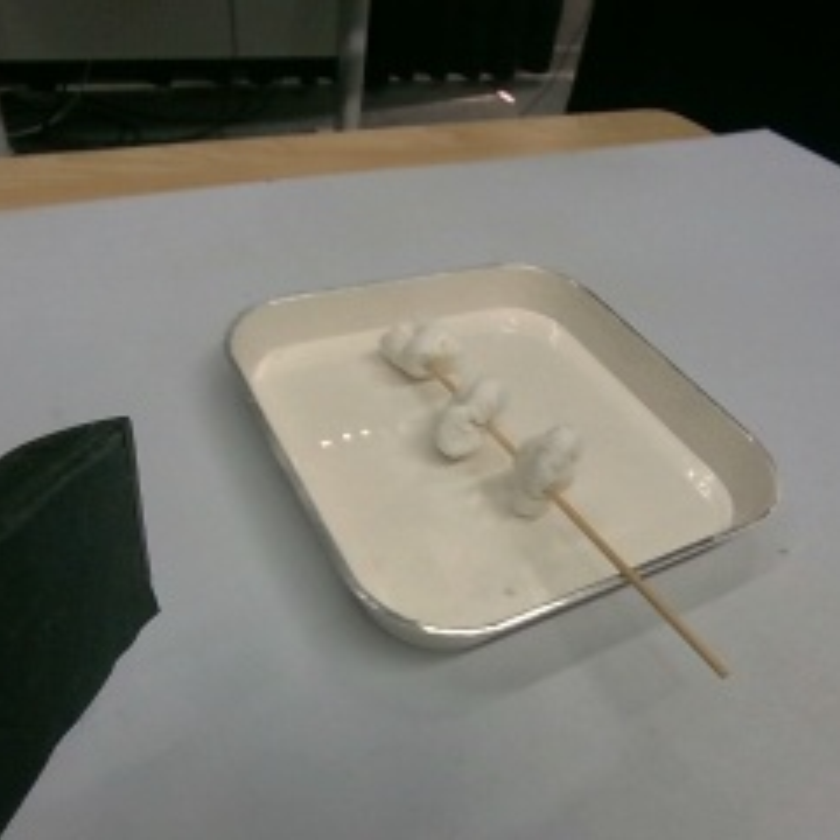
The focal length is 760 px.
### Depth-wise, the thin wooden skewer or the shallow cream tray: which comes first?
That's the shallow cream tray.

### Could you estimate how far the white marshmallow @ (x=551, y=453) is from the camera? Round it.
Maybe 23 cm.

